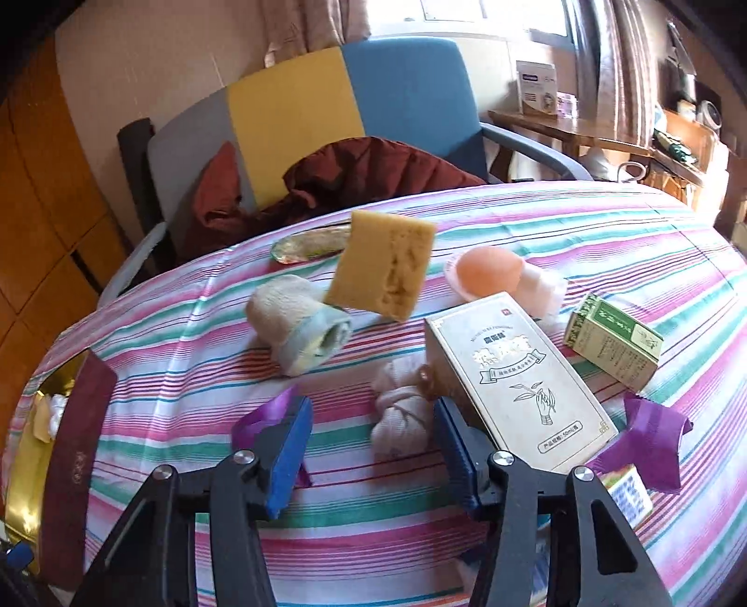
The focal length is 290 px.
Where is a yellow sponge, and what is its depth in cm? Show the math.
Location: (382, 266)
Opposite edges: (368, 310), (395, 215)
Size in pixels = √((395 − 368)² + (310 − 215)²) = 99 px
True size ≈ 6.4 cm
Depth = focal length × true size ÷ size in pixels = 290 × 6.4 ÷ 99 = 18.7 cm
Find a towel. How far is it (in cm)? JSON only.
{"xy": [304, 331], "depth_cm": 17.2}
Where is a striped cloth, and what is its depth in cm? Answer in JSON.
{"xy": [377, 527], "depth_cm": 11.7}
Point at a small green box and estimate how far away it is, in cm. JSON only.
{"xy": [600, 331], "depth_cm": 13.7}
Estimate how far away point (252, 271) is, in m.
0.304
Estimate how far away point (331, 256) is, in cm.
28.7
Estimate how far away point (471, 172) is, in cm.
79.3
